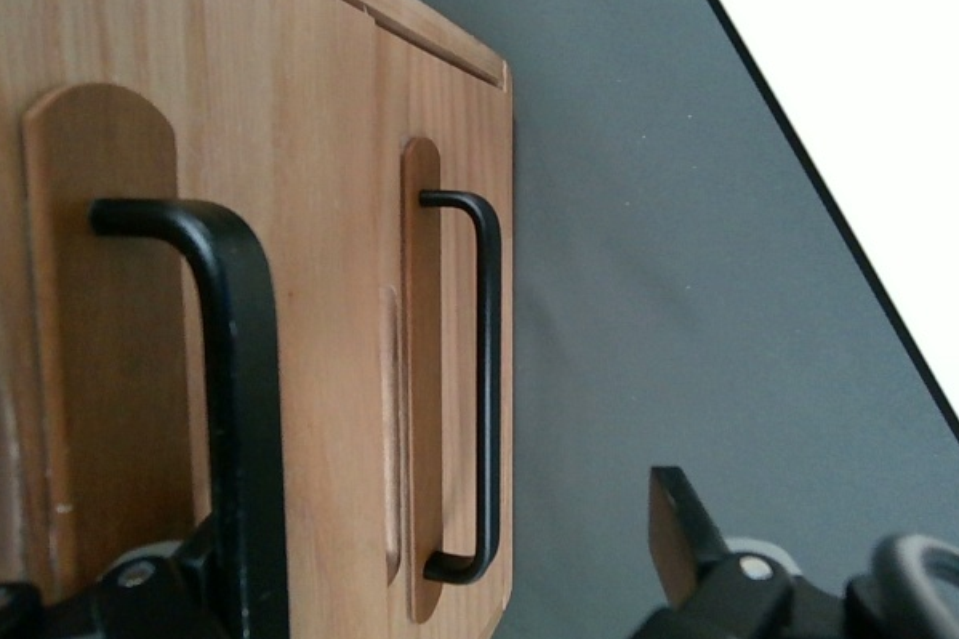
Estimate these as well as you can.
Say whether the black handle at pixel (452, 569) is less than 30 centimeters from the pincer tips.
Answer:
yes
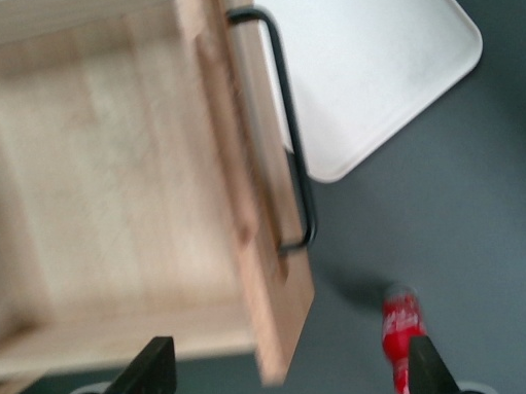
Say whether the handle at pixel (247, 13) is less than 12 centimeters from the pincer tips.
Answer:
no
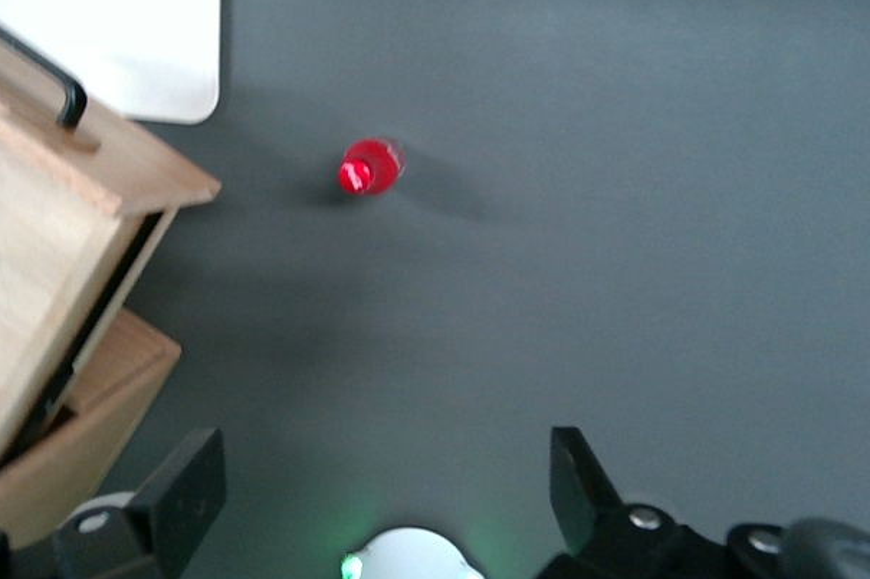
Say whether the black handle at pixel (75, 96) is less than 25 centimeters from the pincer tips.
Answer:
no
